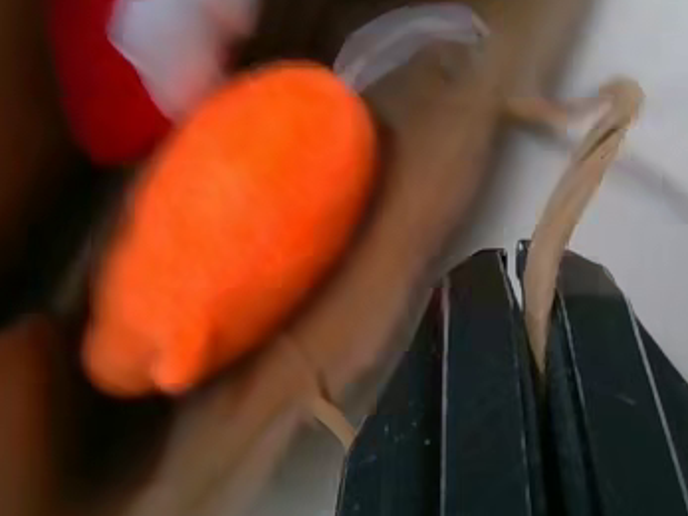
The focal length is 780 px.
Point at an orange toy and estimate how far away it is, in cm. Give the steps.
Location: (248, 203)
Endpoints: (94, 382), (350, 89)
Size in the image = √((350 − 94)² + (382 − 89)²) = 389 px
True size ≈ 9.0 cm
Depth = focal length × true size ÷ size in the image = 780 × 9.0 ÷ 389 = 18.0 cm
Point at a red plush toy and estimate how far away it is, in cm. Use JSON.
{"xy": [151, 2], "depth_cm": 18.2}
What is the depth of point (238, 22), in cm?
19.4
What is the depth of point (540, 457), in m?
0.062
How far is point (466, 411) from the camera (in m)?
0.064
